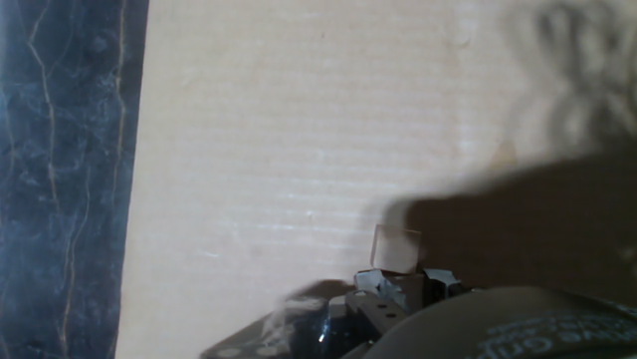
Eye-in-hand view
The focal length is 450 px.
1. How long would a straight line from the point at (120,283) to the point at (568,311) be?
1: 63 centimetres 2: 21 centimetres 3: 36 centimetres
2
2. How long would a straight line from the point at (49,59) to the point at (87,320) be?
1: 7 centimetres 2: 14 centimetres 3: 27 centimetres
2
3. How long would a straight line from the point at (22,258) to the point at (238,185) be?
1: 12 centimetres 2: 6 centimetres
1
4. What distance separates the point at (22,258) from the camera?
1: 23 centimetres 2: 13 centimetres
1
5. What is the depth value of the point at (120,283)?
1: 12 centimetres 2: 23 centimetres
2
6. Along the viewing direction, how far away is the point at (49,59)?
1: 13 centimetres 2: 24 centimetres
2
